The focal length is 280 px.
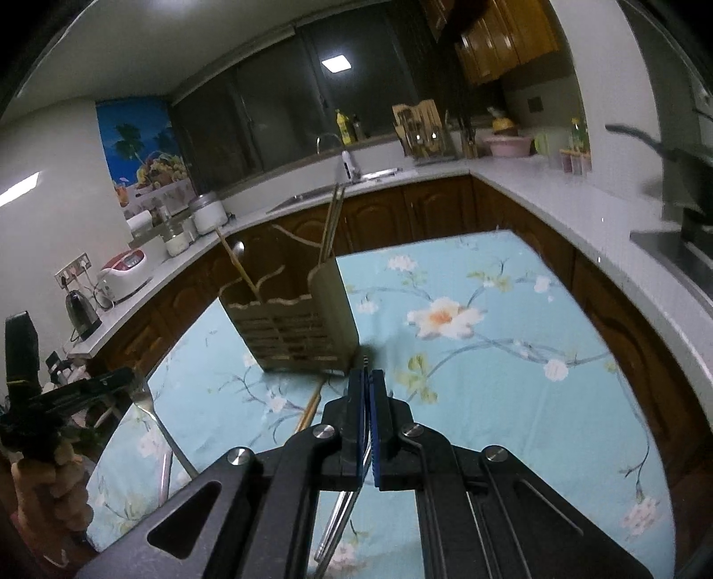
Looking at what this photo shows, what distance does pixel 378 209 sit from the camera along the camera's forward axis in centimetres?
135.0

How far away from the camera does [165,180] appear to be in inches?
65.30

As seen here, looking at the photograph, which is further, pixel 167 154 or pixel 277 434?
pixel 167 154

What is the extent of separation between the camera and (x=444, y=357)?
312 millimetres

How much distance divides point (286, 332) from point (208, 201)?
74.38 inches

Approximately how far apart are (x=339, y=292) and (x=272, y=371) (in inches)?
6.18

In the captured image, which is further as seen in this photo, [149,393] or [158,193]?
[158,193]

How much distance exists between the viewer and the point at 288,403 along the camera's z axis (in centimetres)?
31.7

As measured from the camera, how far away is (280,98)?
1.614 m

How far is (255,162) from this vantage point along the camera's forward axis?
6.305ft

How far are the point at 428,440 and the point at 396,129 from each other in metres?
1.722

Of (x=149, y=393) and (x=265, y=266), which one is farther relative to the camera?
(x=265, y=266)

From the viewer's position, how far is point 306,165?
1757 millimetres

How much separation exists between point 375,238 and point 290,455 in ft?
4.705

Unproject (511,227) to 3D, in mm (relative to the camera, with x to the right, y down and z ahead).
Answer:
(497, -261, 791)

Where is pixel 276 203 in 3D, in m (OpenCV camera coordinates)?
(-0.659, -0.786, 1.932)

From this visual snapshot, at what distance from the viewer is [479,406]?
0.242 meters
